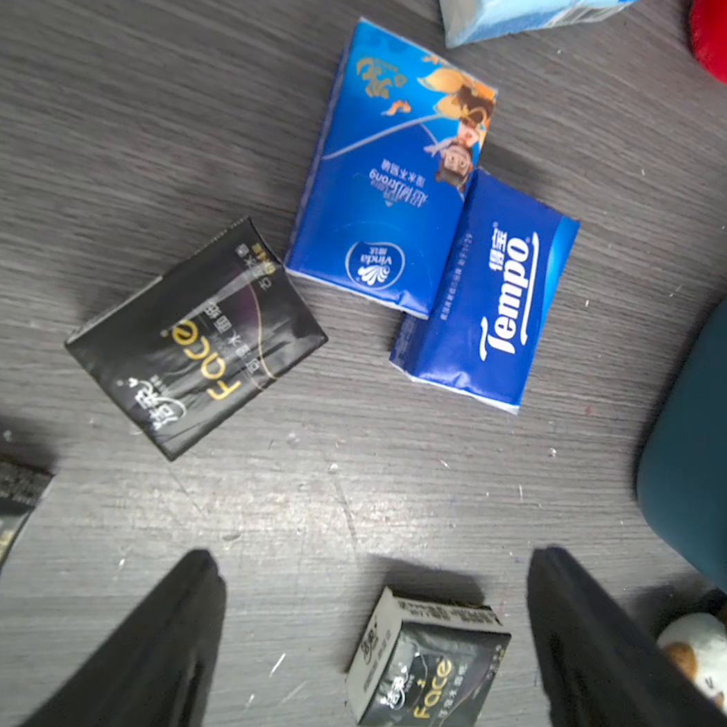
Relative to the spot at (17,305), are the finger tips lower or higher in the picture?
lower
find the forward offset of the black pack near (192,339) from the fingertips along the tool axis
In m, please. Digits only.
0.059
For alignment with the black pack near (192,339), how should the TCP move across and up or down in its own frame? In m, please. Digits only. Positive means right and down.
-0.052, -0.019
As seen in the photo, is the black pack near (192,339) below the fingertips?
no
